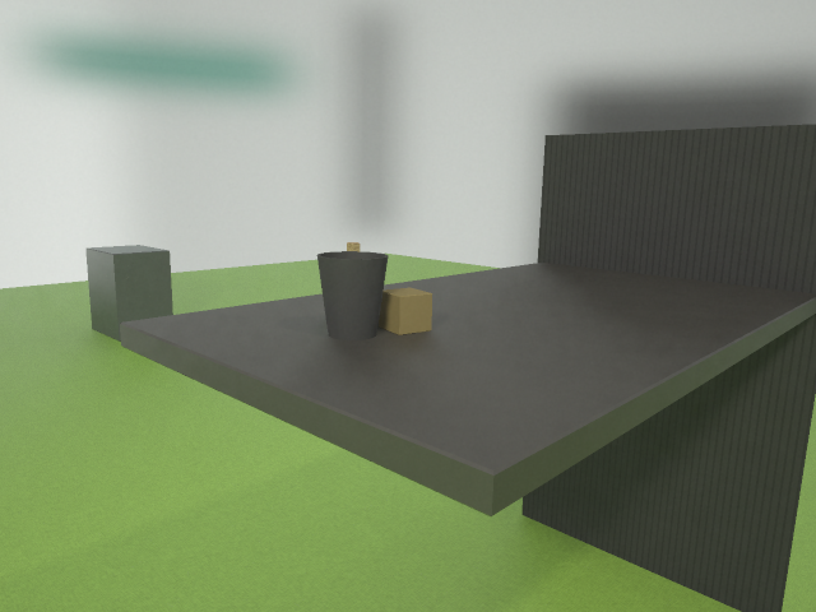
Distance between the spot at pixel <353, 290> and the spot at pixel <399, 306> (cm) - 6.2 cm
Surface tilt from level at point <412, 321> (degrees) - 90°
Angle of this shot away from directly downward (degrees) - 79°
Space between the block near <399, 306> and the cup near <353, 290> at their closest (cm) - 1.0 cm
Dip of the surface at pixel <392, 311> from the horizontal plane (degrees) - 90°
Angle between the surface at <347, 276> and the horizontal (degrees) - 82°
